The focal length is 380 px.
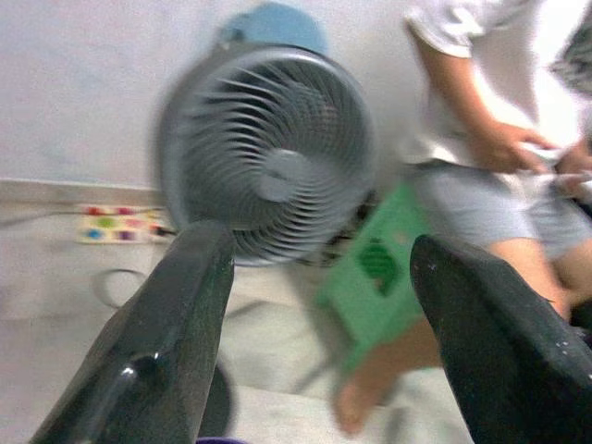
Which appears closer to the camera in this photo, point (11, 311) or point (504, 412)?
point (504, 412)

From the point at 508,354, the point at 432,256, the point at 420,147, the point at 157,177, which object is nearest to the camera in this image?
the point at 508,354

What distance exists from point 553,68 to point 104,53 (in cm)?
107.6

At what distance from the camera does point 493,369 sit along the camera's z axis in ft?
0.218

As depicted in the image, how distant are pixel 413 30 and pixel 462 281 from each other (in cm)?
83.3

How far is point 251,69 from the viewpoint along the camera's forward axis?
35.8cm

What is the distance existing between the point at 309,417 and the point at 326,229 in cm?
63.7

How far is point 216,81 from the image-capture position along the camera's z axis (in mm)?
353

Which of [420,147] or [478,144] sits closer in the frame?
[478,144]

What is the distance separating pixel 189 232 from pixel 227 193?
334 mm

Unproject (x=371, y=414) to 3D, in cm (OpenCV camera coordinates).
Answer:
(18.5, 51.2, 101.0)

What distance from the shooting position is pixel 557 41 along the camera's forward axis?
725 mm

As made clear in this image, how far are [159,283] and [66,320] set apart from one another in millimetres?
1006

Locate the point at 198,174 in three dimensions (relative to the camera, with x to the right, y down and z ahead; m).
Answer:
(-0.107, -0.051, 0.389)

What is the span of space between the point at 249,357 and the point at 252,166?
2.377 feet

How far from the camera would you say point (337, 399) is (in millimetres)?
988

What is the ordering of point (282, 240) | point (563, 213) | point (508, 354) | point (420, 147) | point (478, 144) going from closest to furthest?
point (508, 354), point (282, 240), point (478, 144), point (420, 147), point (563, 213)

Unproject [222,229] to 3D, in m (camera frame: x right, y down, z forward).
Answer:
(-0.019, 0.002, 0.092)

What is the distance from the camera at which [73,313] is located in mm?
910

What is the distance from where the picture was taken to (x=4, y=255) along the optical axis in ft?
3.139

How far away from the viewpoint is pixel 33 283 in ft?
3.054

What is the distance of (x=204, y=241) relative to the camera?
0.275ft
